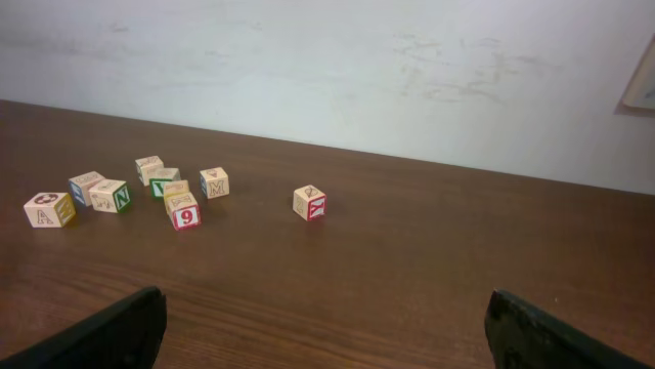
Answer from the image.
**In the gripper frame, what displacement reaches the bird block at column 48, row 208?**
Left by 0.306 m; down by 0.105 m; forward by 0.244 m.

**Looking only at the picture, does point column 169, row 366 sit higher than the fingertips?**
No.

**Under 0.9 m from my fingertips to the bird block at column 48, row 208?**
Yes.

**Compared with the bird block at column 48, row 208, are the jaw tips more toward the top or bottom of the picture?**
Bottom.

